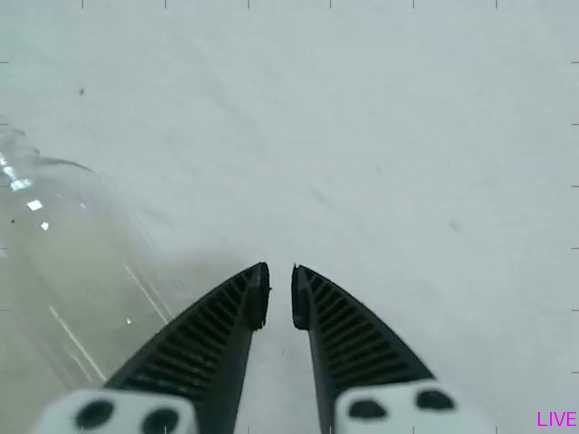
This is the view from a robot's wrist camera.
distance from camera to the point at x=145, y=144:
0.146 metres
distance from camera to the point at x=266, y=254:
0.155 metres
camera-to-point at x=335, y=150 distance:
0.156 metres
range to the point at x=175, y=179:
0.148 metres
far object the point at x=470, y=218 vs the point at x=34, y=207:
the point at x=470, y=218
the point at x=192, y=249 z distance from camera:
0.151 metres
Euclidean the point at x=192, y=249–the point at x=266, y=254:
0.027 metres
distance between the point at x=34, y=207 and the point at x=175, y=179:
0.049 metres
